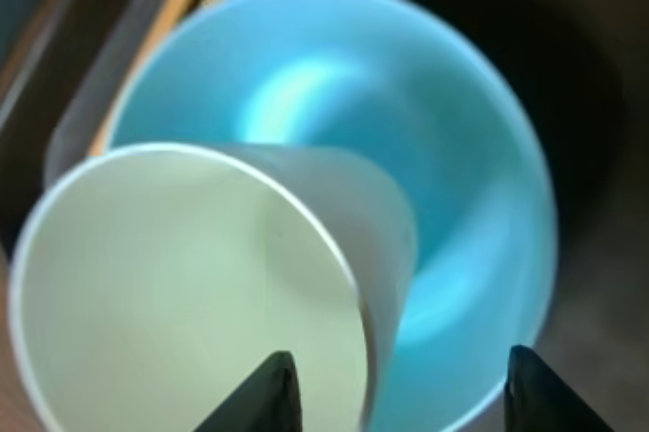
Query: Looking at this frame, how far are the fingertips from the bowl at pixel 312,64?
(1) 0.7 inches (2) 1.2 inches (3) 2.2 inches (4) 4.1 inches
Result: (4) 4.1 inches
